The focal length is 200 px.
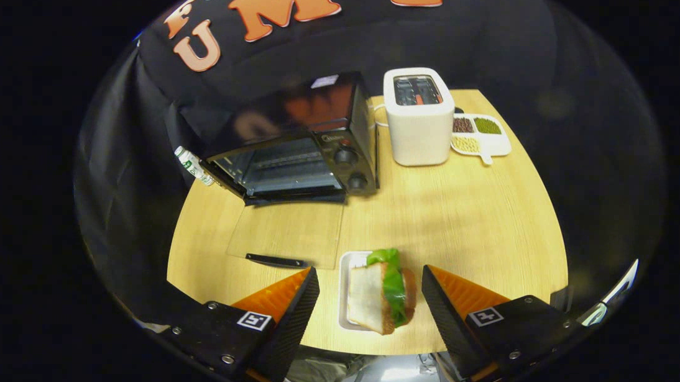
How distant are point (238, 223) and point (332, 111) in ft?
1.261

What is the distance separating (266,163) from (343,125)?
302mm

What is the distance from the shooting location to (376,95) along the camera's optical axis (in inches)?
26.24

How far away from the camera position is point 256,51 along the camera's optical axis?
52.4cm

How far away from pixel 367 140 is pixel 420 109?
110 mm

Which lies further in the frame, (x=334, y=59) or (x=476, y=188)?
(x=334, y=59)

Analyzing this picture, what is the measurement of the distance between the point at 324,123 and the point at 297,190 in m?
0.197

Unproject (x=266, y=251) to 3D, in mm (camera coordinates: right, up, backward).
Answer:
(-162, -149, -403)

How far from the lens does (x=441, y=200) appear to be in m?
0.357

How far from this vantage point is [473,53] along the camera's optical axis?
41.4 centimetres

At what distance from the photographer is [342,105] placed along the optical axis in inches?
11.42

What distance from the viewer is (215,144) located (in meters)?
0.358

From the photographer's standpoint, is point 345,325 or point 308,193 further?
point 308,193

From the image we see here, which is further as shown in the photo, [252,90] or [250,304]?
[252,90]

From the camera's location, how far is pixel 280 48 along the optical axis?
51.9 cm

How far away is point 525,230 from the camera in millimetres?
260

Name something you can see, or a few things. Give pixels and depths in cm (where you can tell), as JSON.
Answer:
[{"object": "small bottle", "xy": [194, 166], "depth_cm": 54.5}, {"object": "small white tray", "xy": [345, 285]}, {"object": "white slot toaster", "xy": [418, 117], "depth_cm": 29.5}, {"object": "black toaster oven", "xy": [301, 143]}, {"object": "sandwich", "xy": [381, 292], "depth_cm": 18.8}, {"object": "wooden table", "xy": [460, 223], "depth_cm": 31.9}]

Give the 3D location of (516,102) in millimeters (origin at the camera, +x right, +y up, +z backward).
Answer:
(708, 426, -515)
